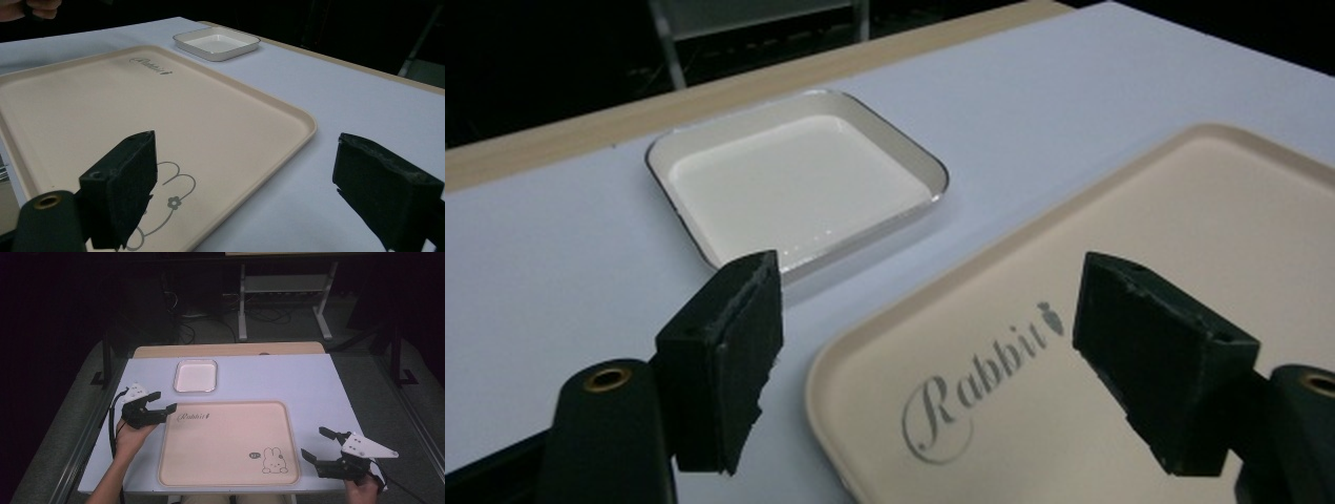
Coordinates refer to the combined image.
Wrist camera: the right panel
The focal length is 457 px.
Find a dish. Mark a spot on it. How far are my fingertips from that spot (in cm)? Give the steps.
Where the fingertips would meet: pixel (929, 282), depth ≈ 11.4 cm
Dish: pixel (792, 183), depth ≈ 30.7 cm
Forward = object depth − fingertip depth = 30.7 − 11.4 = 19.3 cm
Right of the fingertips ≈ -7.6 cm
Down from the fingertips ≈ -5.4 cm
Straight-line distance = √(forward² + right² + down²) = √(19.3² + (-7.6)² + (-5.4)²) = 21.4 cm
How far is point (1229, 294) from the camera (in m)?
0.250
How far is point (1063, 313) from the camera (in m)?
0.238
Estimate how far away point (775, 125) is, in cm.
34.7
